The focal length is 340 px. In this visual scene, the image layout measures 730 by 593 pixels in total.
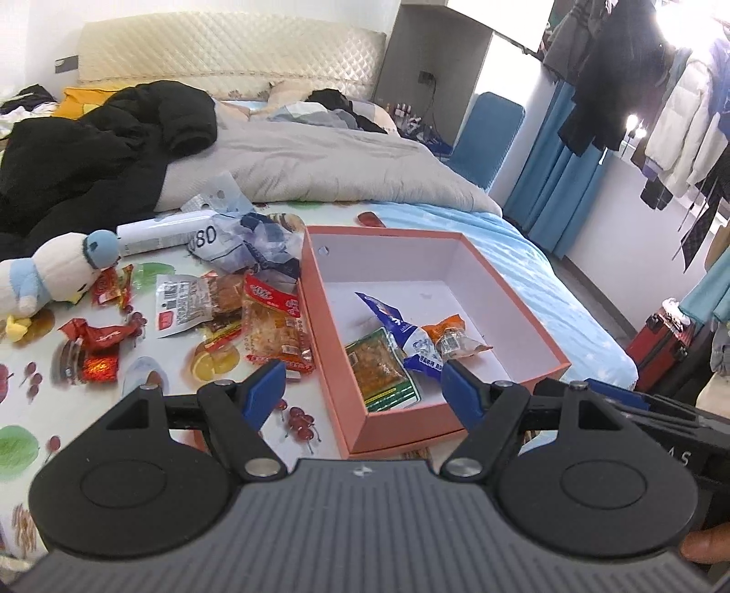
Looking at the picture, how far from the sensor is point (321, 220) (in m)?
0.781

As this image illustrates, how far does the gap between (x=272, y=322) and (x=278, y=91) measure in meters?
1.571

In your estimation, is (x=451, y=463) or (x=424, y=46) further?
(x=424, y=46)

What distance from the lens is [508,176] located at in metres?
2.296

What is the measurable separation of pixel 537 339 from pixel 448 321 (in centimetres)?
16.4

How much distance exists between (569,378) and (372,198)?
64.8 centimetres

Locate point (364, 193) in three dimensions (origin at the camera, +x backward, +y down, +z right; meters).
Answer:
(-0.873, -0.243, 0.000)

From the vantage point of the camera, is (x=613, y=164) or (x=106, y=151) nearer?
(x=106, y=151)

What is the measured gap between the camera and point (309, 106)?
49.54 inches

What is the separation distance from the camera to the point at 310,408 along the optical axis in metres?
0.416

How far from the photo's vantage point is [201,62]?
139.0 centimetres

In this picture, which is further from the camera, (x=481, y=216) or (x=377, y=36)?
(x=377, y=36)

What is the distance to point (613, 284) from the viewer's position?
6.217 feet

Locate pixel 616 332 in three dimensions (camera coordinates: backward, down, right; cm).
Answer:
(-177.6, 30.1, 165.0)

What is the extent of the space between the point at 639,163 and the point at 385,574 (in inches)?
64.57

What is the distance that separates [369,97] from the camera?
1.918 m

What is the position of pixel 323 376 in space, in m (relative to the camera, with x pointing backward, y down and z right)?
(-0.424, 0.115, -0.052)

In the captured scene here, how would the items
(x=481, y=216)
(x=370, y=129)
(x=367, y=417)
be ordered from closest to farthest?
1. (x=367, y=417)
2. (x=481, y=216)
3. (x=370, y=129)

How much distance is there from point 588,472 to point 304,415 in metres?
0.396

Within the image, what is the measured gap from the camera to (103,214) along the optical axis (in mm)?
529

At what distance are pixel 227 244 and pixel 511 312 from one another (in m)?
0.481

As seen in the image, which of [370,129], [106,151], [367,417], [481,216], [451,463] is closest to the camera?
[451,463]

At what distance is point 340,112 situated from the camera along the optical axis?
132.8 centimetres
